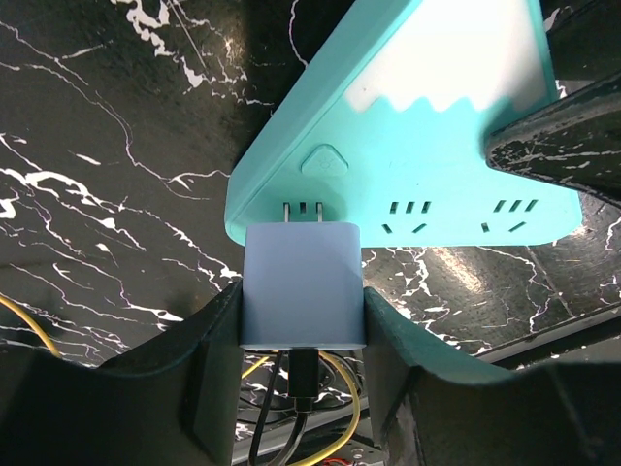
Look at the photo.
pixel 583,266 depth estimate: 23 cm
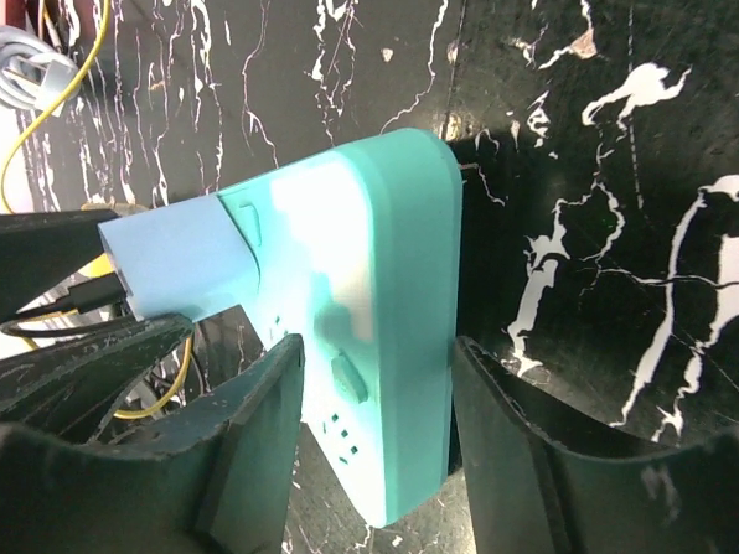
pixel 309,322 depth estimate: 16 cm
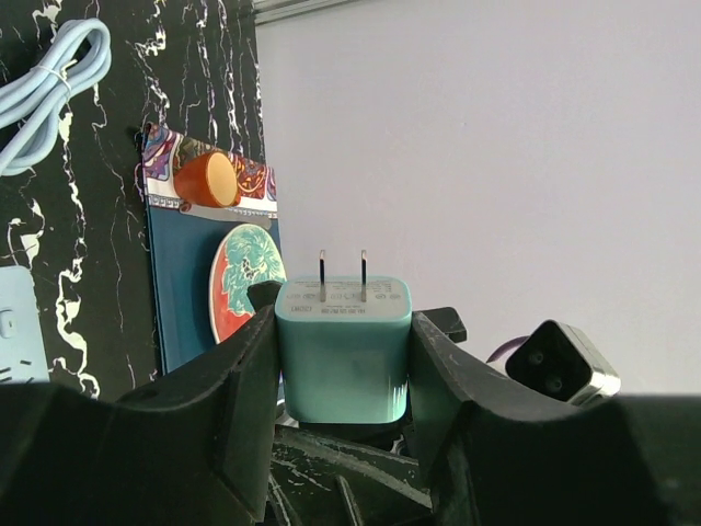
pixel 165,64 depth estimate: 50 cm
